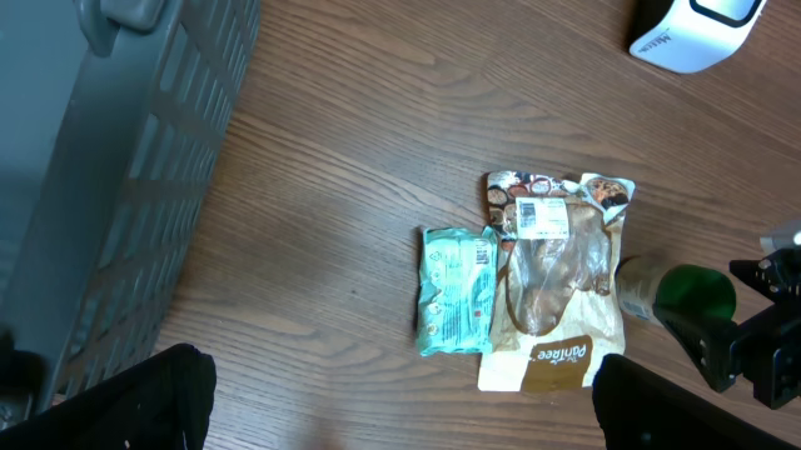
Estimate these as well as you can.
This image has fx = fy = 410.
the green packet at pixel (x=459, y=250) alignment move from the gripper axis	right 0.054 meters, down 0.116 meters
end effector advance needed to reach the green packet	0.262 meters
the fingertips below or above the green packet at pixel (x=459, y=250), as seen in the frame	below
